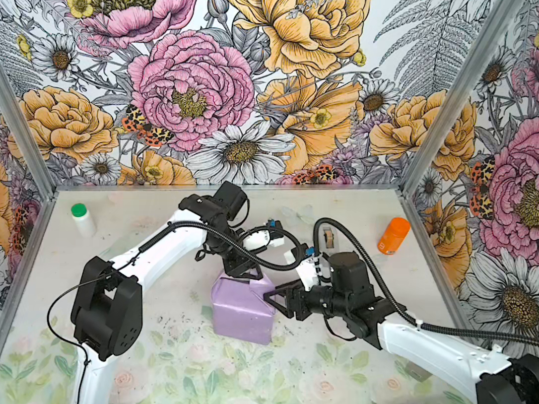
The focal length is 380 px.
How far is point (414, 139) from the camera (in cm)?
115.6
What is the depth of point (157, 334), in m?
0.922
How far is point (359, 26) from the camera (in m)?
0.905
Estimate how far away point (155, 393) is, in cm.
83.4
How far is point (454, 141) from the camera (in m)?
1.056
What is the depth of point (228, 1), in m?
0.866
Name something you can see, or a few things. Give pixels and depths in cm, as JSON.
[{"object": "orange bottle", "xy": [395, 233], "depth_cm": 102.0}, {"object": "white bottle green cap", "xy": [82, 217], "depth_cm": 105.7}]
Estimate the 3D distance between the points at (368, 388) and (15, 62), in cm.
115.7
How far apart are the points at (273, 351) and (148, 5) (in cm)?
85.8
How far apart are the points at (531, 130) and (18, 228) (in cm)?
129.8
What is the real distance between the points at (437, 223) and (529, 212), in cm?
32.2
